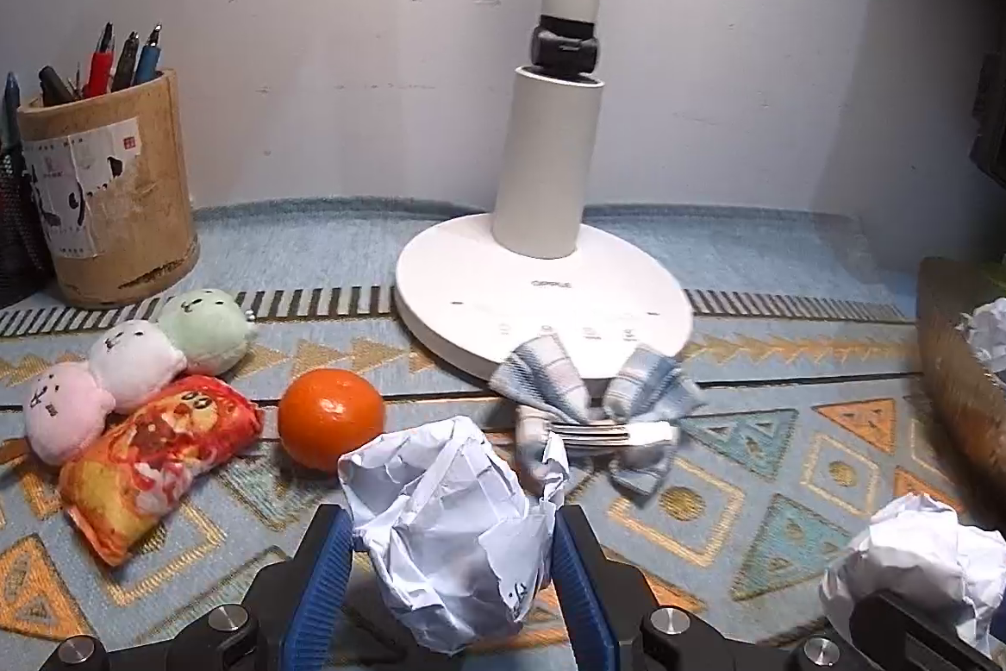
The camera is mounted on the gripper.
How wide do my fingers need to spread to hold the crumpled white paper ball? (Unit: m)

0.042 metres.

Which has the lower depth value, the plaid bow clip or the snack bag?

The snack bag.

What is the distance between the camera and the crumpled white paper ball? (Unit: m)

0.106 metres.

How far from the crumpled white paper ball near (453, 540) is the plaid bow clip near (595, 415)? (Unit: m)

0.116 metres.

